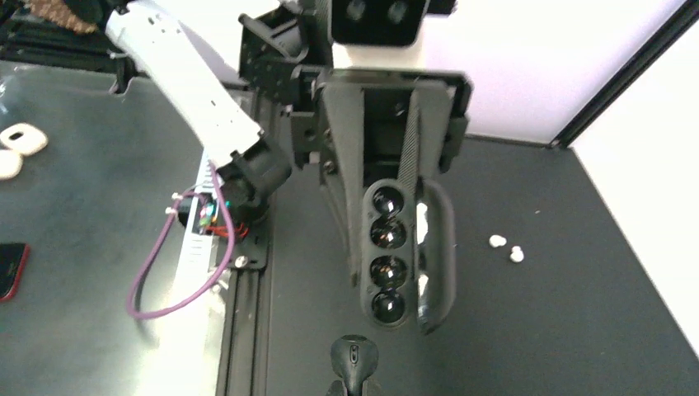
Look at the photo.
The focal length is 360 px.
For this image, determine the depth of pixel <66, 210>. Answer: 49.9 centimetres
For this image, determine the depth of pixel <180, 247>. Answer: 50.5 centimetres
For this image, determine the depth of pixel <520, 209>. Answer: 70.9 centimetres
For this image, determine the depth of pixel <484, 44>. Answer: 68.8 centimetres
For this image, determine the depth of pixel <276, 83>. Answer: 30.7 centimetres
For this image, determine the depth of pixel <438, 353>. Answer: 50.1 centimetres
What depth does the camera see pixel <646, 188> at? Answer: 71.0 centimetres
